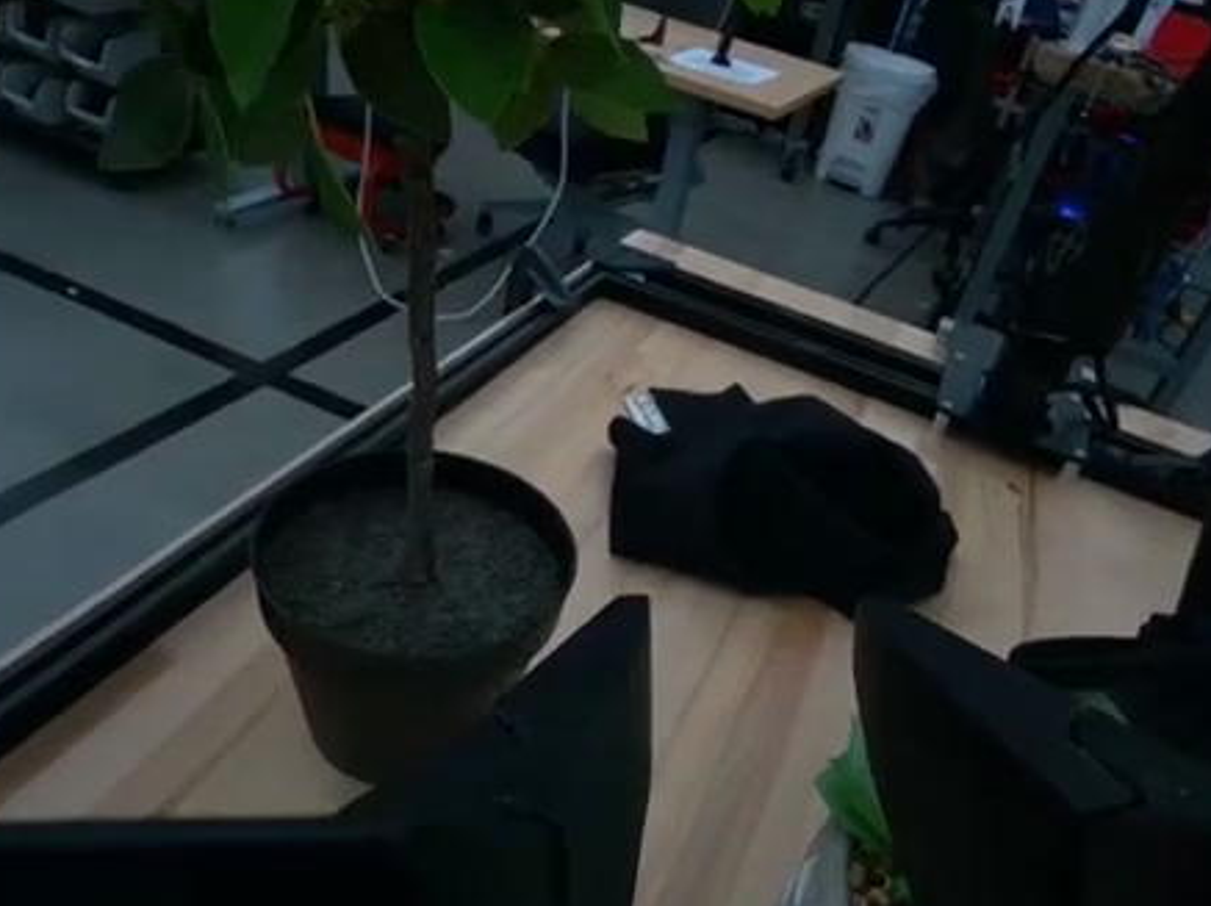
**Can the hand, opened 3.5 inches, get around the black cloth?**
no

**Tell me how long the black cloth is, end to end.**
8 inches

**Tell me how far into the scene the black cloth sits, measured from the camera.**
20 inches

